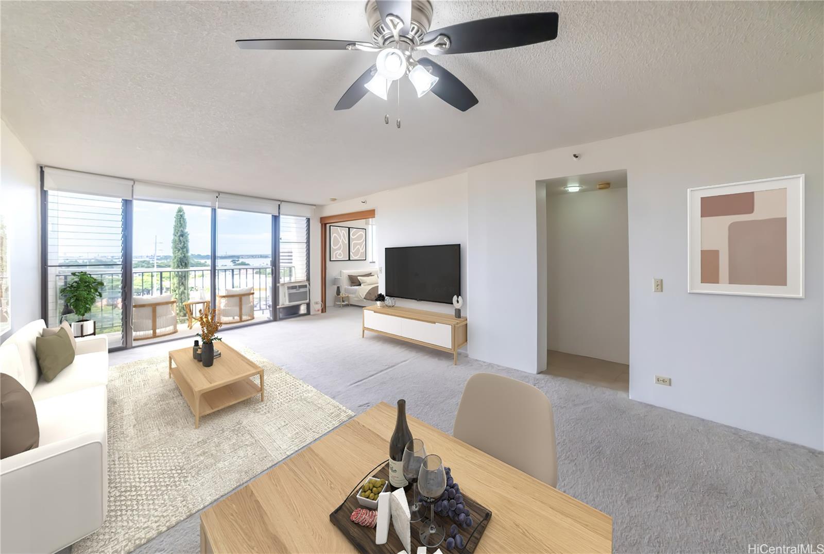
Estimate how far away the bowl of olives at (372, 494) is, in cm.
85.0
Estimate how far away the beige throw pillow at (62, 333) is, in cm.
269.5
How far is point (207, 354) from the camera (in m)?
2.64
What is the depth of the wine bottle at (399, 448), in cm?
90.4
